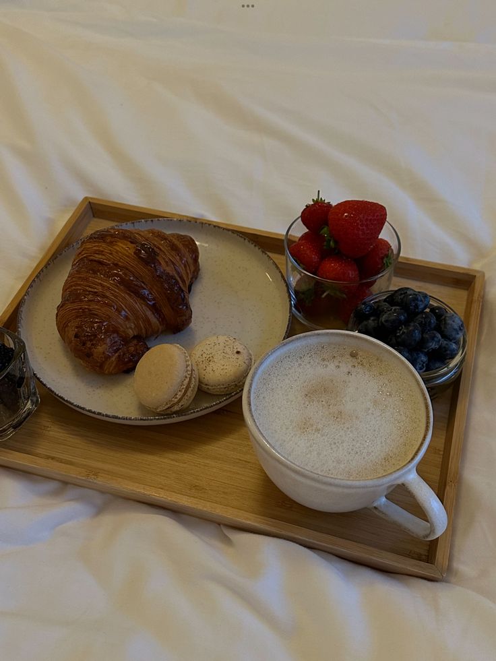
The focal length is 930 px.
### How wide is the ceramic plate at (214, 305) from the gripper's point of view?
Around 21.0 cm across.

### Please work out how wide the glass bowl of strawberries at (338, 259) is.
Close to 8.7 cm.

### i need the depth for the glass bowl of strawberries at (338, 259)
Close to 69.3 cm.

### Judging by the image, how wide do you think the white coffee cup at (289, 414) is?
I'd estimate 11.1 cm.

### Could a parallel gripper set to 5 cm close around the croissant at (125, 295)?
no

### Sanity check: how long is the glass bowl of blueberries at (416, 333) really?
8.1 cm.

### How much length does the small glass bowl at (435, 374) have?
It comes to about 8.3 cm.

